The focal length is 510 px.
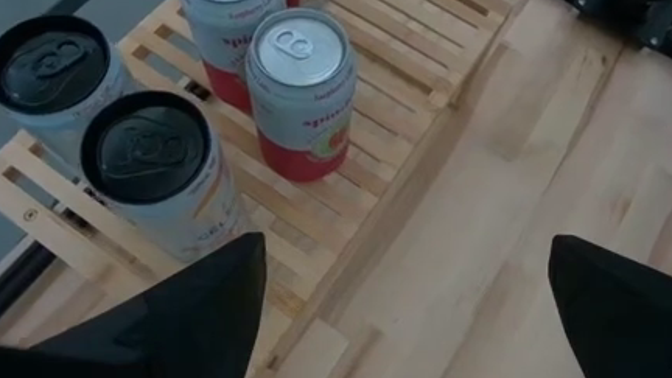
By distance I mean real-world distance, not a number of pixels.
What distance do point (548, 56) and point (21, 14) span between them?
1.69m

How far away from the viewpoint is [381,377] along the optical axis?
0.49m

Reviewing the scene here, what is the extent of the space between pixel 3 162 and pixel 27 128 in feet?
0.60

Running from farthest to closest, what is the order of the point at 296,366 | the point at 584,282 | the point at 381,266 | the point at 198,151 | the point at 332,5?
1. the point at 381,266
2. the point at 296,366
3. the point at 332,5
4. the point at 198,151
5. the point at 584,282

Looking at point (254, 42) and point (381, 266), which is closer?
point (254, 42)

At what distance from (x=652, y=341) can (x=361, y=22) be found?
0.40 metres

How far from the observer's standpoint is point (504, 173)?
57.1cm

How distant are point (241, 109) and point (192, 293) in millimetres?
337

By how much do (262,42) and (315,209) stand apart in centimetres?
13.3

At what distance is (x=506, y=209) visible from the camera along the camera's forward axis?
554mm

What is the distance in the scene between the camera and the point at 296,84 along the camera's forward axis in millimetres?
273

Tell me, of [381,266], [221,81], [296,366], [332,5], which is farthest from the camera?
[381,266]

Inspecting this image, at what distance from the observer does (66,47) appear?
0.789 feet

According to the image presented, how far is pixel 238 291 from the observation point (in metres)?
0.09

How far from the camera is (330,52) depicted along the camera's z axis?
28.1 centimetres

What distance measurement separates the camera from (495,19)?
442 mm

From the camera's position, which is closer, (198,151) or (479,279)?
(198,151)

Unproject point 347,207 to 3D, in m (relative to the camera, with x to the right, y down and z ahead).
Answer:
(0.009, 0.014, 0.373)

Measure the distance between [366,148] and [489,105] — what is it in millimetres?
277

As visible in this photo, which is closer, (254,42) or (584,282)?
(584,282)

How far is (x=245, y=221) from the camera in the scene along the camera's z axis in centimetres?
31.7

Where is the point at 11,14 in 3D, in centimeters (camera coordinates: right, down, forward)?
(-103.9, -56.0, 165.8)

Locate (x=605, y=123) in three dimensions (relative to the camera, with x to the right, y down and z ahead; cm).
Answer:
(33.5, -8.1, 59.9)
